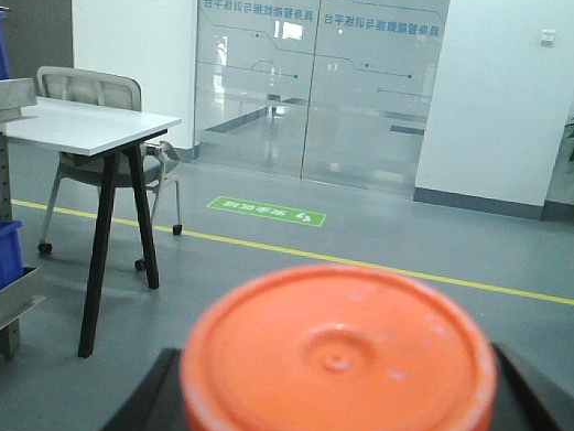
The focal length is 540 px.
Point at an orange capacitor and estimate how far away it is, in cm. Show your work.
Location: (337, 374)
Opposite edges: (182, 390), (496, 390)
Size in pixels = 496 - 182 = 314 px
Actual size ≈ 4.3 cm
Distance from the camera = focal length × actual size / size in pixels = 540 × 4.3 / 314 = 7.4 cm
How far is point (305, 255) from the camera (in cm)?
292.7
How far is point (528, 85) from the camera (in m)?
3.80
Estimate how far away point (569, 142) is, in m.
3.98
